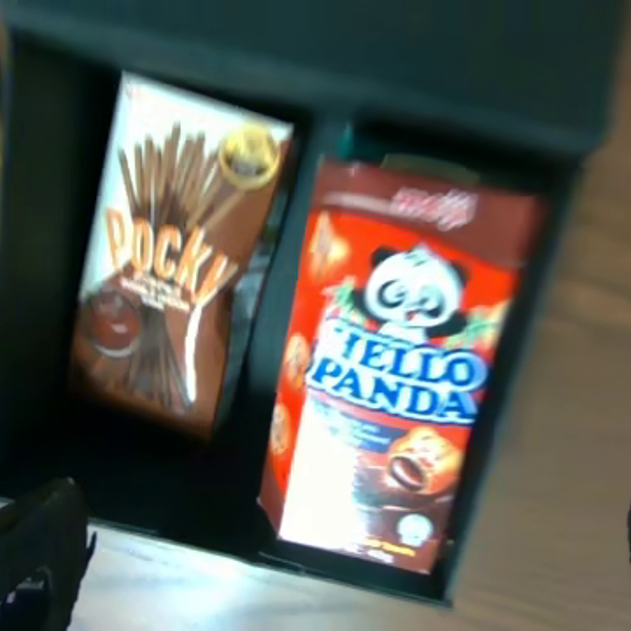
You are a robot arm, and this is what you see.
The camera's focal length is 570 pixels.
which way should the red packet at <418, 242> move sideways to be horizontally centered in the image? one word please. left
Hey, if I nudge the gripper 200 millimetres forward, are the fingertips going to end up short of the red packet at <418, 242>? no
